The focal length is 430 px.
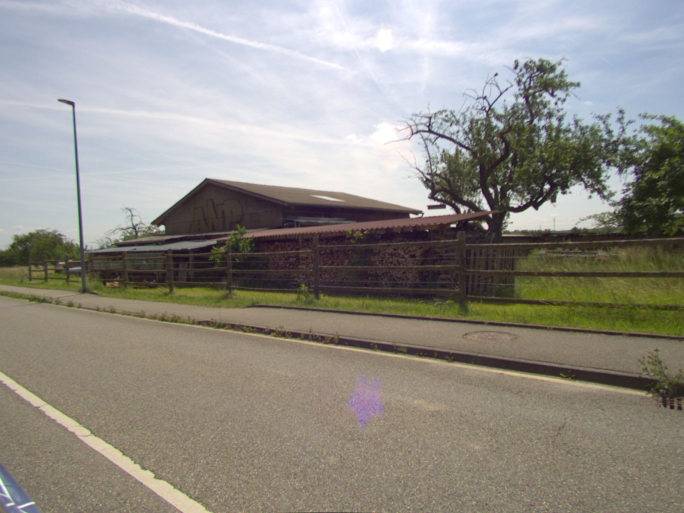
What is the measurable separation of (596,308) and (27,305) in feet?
60.0

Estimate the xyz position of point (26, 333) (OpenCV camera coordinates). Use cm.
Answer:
(-688, 163, 910)

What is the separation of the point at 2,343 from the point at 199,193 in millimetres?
24312

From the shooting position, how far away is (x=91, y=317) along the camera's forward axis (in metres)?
11.5

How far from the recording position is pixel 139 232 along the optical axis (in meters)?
46.3

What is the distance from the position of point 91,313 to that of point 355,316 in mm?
8622

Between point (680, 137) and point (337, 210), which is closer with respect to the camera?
point (680, 137)

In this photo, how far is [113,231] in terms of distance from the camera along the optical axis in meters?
46.4

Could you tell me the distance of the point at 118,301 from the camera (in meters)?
15.3

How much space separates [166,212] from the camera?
34007 millimetres

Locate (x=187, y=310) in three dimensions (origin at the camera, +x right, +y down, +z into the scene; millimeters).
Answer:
(-4388, 1483, 11955)

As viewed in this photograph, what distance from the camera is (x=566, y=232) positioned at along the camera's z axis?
28872mm

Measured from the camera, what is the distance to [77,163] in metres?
18.3

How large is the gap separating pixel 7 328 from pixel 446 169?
1819cm

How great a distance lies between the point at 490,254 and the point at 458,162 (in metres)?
6.96

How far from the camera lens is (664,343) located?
546 cm

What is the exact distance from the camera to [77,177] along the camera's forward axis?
1823cm

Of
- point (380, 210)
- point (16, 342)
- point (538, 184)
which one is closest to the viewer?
point (16, 342)

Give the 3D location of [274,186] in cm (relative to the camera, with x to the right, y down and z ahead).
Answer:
(-552, -550, 3440)

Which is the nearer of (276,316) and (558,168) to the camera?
(276,316)

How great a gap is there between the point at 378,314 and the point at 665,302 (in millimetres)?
4666

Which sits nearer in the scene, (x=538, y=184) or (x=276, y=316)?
(x=276, y=316)

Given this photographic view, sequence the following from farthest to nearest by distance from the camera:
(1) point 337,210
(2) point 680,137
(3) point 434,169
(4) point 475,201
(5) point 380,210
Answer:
(5) point 380,210, (1) point 337,210, (3) point 434,169, (4) point 475,201, (2) point 680,137
